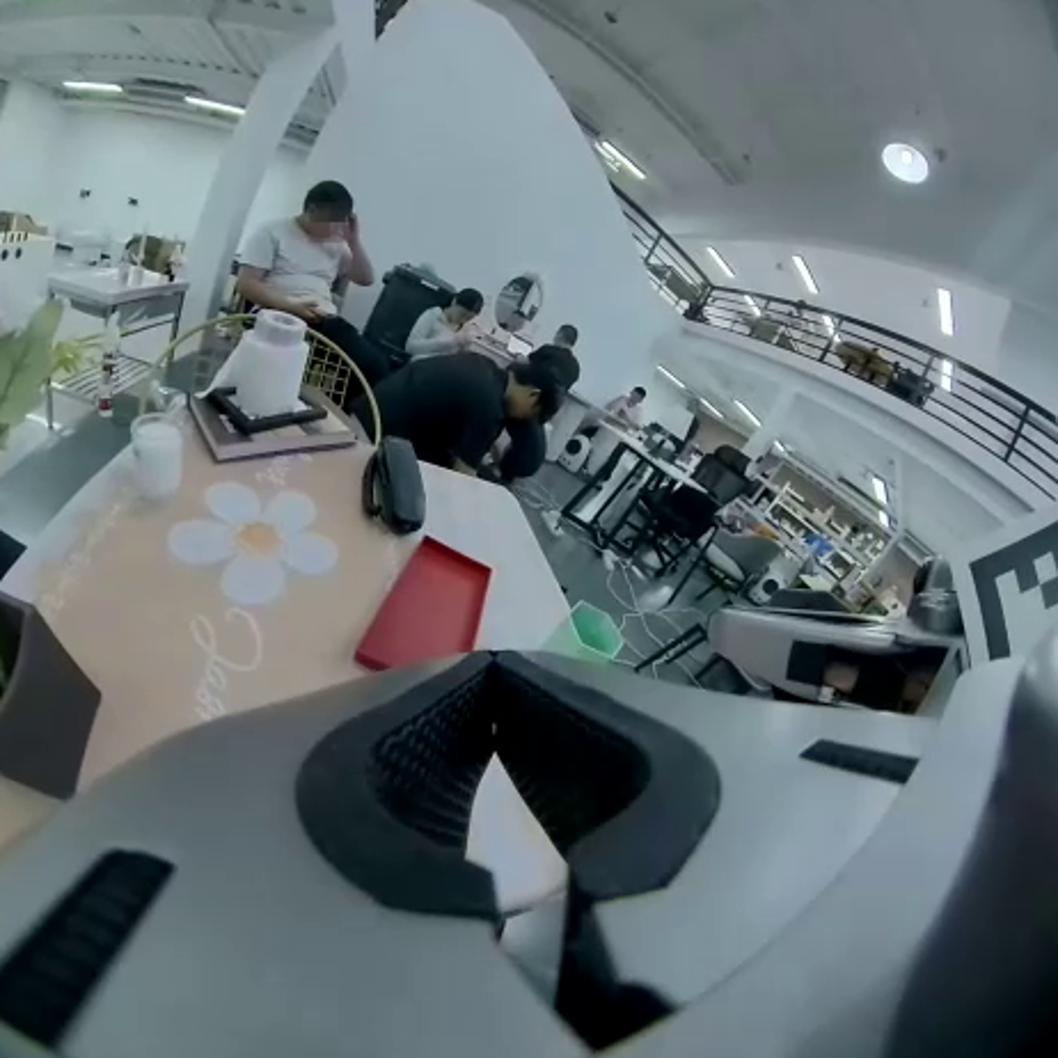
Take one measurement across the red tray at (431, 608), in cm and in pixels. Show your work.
True size ≈ 10.3 cm
Edge pixels: (388, 596), (474, 639)
Apparent size = √((474 − 388)² + (639 − 596)²) = 96 px
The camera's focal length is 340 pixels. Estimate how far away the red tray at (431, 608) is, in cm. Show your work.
Depth = focal length × true size ÷ apparent size = 340 × 10.3 ÷ 96 = 36.5 cm
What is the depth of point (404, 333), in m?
2.29
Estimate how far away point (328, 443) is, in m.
0.51
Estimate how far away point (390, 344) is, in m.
2.33
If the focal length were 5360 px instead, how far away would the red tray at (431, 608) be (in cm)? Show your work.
Depth = focal length × true size ÷ apparent size = 5360 × 10.3 ÷ 96 = 575.1 cm
